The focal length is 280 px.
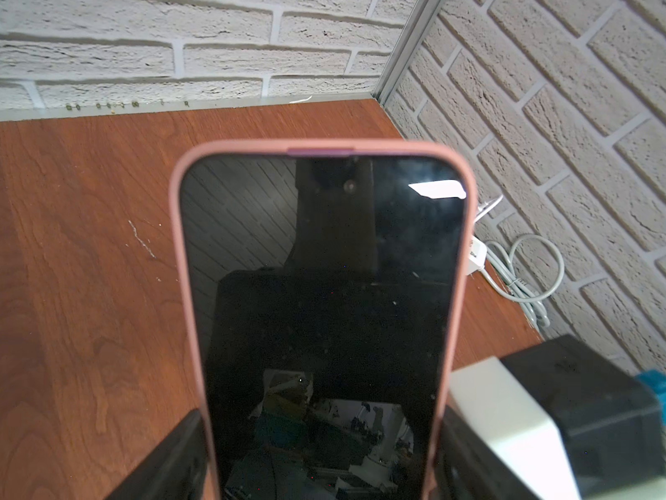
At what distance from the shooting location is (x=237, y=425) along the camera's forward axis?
0.086 m

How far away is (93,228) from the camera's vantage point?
0.945ft

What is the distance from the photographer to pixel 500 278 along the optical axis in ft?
1.592

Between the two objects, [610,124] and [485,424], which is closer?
[485,424]

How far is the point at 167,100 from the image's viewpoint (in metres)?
0.411

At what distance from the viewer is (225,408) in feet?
0.280

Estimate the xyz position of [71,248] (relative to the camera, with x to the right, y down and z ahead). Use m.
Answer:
(-0.265, -0.001, 0.272)

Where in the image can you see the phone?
(321,281)

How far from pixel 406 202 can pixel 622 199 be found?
484 mm

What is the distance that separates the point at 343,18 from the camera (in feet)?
1.488

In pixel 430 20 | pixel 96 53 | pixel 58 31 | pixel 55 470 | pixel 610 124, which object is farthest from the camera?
pixel 430 20

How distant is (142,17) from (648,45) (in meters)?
0.579

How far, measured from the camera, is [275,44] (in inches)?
16.93

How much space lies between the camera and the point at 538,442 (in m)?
0.067

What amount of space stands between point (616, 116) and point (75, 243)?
643mm

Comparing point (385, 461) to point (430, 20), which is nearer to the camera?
point (385, 461)

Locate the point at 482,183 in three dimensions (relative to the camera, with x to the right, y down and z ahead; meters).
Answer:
(0.270, -0.111, 0.523)

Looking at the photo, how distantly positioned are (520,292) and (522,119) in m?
0.261
